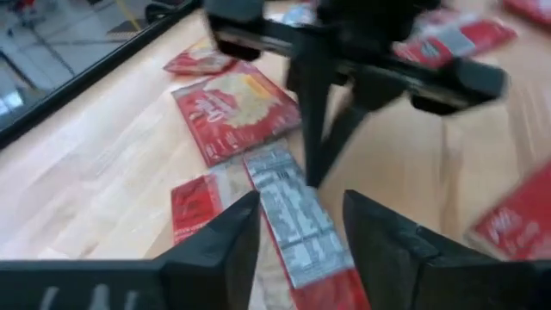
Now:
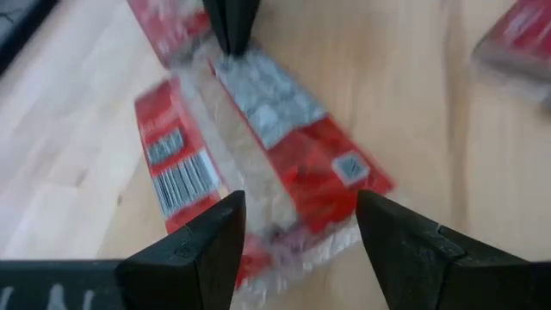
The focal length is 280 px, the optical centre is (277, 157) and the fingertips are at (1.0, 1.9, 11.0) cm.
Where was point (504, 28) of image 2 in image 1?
[487, 223]
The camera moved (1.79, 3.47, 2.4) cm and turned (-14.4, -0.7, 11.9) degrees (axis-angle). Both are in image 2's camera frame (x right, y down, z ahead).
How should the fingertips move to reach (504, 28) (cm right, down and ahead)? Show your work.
Match in image 1: (487, 223)
Lens distortion: small
Without the rotation = (487, 223) rotated by (14.4, 0.7, -11.9) degrees = (493, 107)
Disparity in y = 107 − 28 = 79 px
Pixels from centre = 107 − 157 = -50 px
Depth = (focal length × move down − pixels from centre × move ahead) ÷ disparity = (280 × 3.47 − (-50) × 2.4) ÷ 79 = (971.6 − (-120)) ÷ 79 = 1091.6 ÷ 79 = 13.8 cm
Right of the camera = (x − centre x) × depth ÷ focal length = (504 − 277) × 13.8 ÷ 280 = 11.2 cm
Down from the camera = (y − centre y) × depth ÷ focal length = (28 − 157) × 13.8 ÷ 280 = -6.4 cm
Offset = (right, down, depth) − fingertips = (11.2, -6.4, 13.8) − (1.0, 1.9, 11.0) = (10.2, -8.3, 2.8) cm
Between the fingers? no
